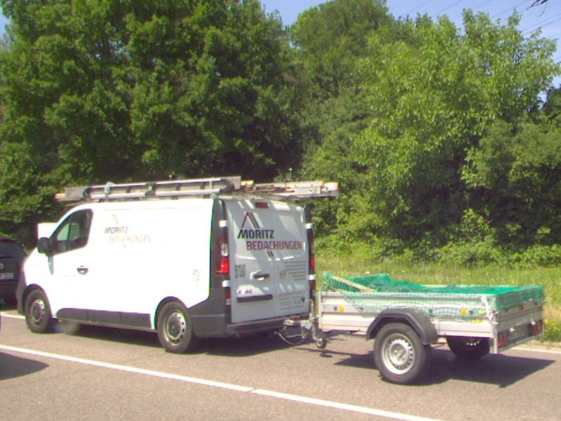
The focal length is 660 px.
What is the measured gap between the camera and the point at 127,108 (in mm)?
25910

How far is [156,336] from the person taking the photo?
1007 cm

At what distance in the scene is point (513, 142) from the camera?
59.7 ft

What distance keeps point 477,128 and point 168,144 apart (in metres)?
12.3

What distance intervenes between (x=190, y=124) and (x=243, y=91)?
4.82 meters

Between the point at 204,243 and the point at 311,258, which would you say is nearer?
the point at 204,243

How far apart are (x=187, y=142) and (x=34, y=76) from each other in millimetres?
6219

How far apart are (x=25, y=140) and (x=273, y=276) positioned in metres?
25.0

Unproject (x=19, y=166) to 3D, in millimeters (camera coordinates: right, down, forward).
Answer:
(-10551, -1720, 29491)

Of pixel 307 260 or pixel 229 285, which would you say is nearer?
pixel 229 285

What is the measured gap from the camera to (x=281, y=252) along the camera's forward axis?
8874 millimetres

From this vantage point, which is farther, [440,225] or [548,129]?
[440,225]

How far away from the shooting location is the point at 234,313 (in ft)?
26.9

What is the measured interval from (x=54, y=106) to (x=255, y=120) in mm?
8741

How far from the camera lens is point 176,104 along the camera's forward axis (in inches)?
966

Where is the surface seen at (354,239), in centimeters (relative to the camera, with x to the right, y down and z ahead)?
(280, 107, 2474)

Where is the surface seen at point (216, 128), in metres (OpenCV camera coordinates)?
(-2.26, -2.92, 25.22)

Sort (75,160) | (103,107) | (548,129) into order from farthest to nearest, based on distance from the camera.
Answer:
(75,160)
(103,107)
(548,129)

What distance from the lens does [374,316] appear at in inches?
271

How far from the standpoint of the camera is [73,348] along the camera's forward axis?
910cm

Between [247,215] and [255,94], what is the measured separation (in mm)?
19370

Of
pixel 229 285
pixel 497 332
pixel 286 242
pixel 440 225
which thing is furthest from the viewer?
pixel 440 225

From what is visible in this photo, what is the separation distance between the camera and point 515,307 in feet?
20.5
